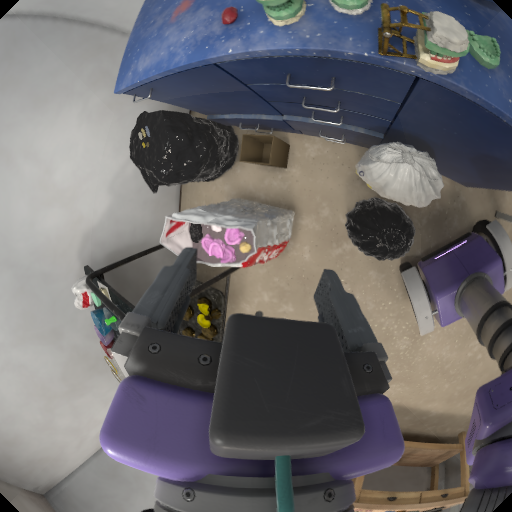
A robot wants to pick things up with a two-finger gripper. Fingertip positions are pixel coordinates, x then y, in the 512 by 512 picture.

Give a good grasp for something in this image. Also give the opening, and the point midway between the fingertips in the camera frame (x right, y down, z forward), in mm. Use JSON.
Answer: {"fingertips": [[220, 20], [244, 12]], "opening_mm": 50, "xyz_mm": [-43, -424, 194]}

